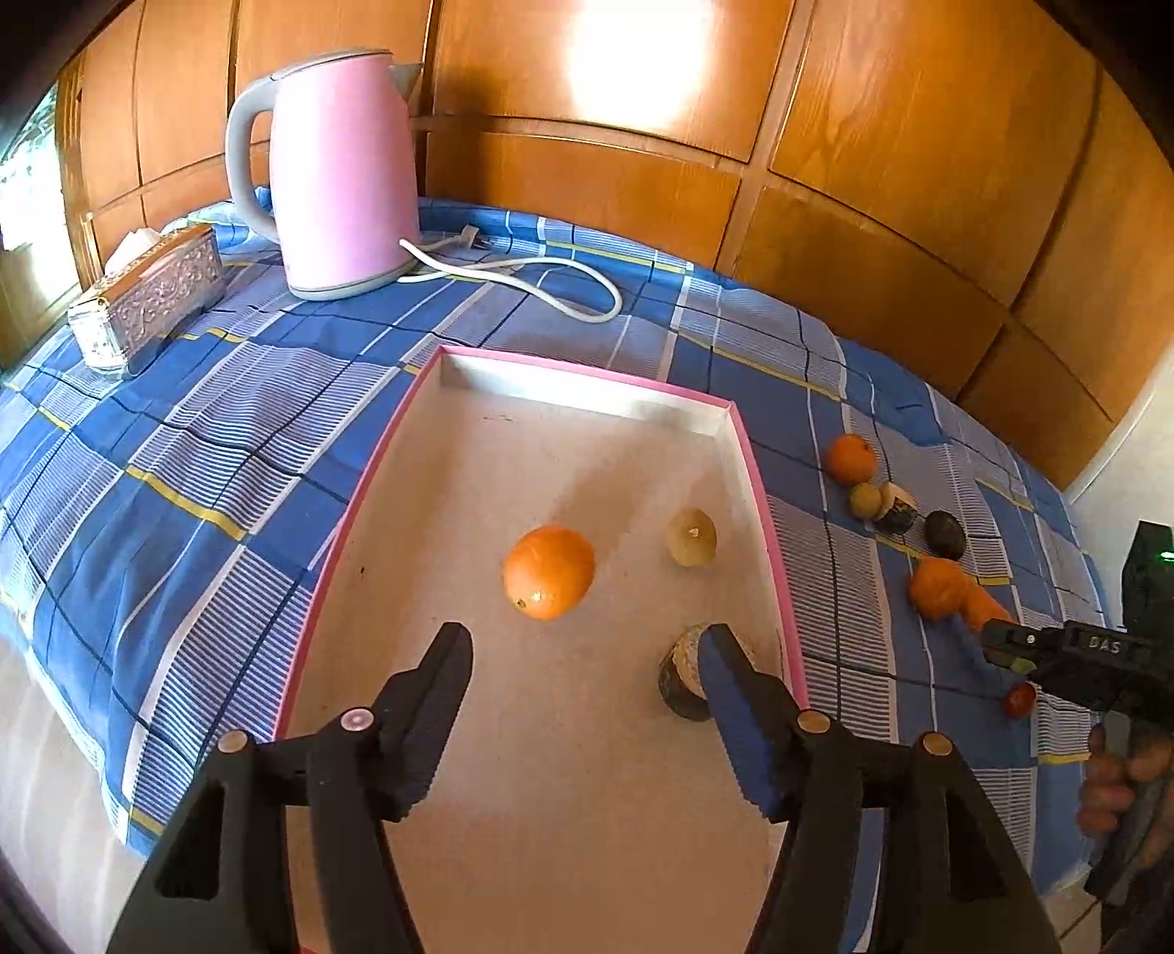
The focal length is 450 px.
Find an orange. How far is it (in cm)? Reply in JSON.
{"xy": [549, 571], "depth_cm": 16.3}
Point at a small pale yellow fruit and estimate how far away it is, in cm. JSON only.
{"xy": [692, 536], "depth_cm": 20.4}
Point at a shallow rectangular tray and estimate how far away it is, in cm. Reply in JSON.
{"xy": [748, 472], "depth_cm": 23.6}
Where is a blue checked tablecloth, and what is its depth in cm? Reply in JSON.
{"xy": [221, 441], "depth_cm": 21.9}
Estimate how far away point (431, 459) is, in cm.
23.0
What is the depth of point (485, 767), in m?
0.144
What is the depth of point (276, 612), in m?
0.166
